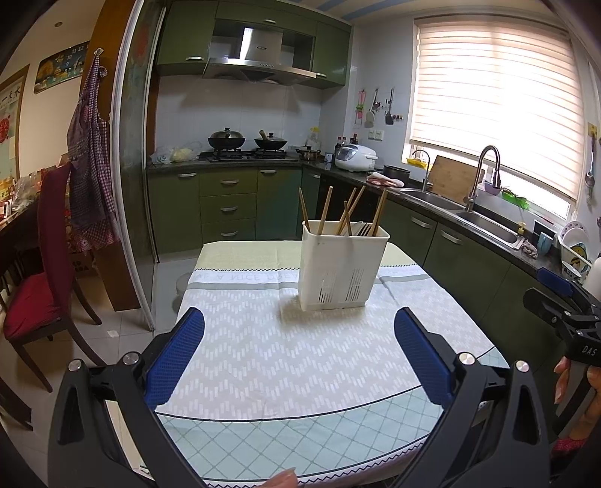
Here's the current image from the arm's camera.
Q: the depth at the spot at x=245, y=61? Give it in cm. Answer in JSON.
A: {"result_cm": 133.9}
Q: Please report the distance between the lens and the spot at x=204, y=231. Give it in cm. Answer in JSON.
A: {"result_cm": 177.3}
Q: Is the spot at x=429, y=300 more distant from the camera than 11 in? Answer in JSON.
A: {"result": true}
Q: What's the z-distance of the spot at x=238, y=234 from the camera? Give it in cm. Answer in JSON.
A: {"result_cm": 193.3}
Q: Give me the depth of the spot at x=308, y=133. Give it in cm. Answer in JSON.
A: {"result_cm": 235.0}
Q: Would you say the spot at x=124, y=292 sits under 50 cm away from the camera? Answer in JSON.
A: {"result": false}
